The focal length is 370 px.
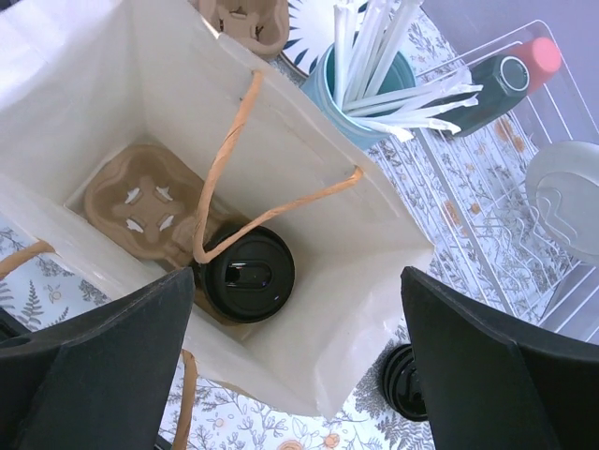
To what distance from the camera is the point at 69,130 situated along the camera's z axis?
231 millimetres

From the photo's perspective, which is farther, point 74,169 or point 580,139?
point 580,139

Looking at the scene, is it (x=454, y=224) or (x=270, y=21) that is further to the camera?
(x=454, y=224)

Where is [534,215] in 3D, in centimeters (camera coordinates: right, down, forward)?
(38.7, -2.3, 60.0)

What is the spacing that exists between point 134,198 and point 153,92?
14.7 centimetres

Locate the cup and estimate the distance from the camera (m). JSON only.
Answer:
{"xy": [248, 274], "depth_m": 0.322}

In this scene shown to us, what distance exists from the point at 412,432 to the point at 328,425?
0.418 feet

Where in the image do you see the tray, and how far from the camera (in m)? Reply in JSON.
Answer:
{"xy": [140, 202], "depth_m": 0.377}

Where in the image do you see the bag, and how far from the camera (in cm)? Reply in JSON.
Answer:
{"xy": [94, 85], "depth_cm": 21.2}

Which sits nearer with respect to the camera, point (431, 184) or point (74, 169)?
point (74, 169)

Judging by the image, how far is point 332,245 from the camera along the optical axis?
301 millimetres

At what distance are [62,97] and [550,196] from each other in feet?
1.986

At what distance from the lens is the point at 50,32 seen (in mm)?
167

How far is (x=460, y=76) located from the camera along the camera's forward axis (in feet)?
1.067

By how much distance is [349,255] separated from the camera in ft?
0.950

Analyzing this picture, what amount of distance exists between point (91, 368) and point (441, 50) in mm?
681

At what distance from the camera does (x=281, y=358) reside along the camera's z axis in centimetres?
26.2

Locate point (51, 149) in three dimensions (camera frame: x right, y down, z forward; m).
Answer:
(-0.156, -0.050, 0.229)

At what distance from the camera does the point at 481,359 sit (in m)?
0.083

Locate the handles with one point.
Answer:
[214,172]

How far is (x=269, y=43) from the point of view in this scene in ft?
1.462
